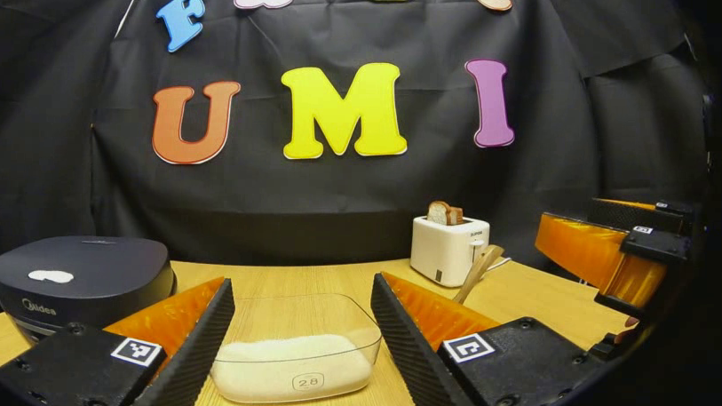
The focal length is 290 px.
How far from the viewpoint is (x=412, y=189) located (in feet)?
2.45

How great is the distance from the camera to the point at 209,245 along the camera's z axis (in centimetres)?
73.5

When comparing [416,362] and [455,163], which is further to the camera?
[455,163]

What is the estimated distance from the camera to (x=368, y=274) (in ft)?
2.40

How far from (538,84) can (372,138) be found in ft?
1.94

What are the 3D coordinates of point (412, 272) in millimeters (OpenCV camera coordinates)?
(139, 208, 720)

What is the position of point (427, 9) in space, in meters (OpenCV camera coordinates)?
(0.244, -0.650, 0.661)

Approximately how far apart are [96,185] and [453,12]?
134.4 centimetres

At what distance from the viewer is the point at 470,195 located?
0.77 m

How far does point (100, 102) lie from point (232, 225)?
712 mm

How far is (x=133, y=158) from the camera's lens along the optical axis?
2.193 feet

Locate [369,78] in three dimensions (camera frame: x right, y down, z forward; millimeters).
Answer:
(35, -373, 690)

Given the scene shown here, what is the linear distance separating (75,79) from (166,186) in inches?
22.95

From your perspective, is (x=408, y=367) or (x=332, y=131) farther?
(x=332, y=131)

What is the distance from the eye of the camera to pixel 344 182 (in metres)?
0.74

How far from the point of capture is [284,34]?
0.68m

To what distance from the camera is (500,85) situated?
688mm

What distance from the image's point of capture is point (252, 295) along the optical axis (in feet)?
1.88

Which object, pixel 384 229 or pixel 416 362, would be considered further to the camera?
pixel 384 229

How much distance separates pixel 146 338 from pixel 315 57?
0.81 m

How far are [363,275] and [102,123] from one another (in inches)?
39.93
